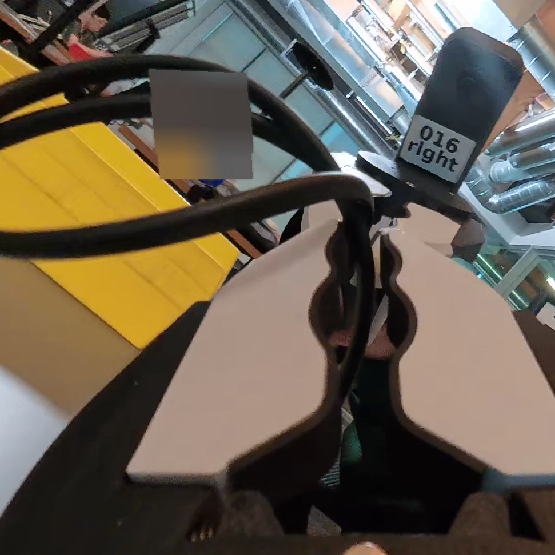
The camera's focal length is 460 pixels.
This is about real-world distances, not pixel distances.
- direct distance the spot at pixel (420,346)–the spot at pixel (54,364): 29.7 cm
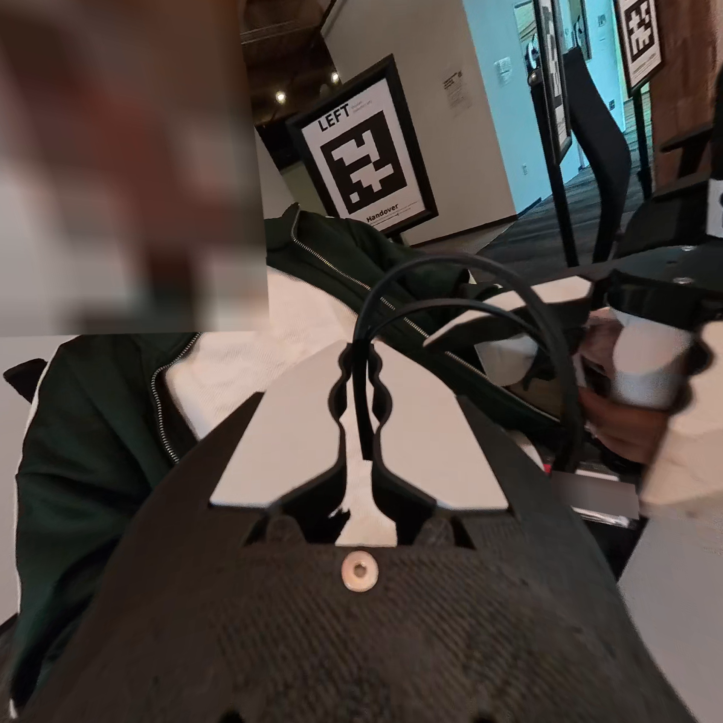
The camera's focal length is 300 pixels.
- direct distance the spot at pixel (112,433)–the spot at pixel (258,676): 33.4 cm
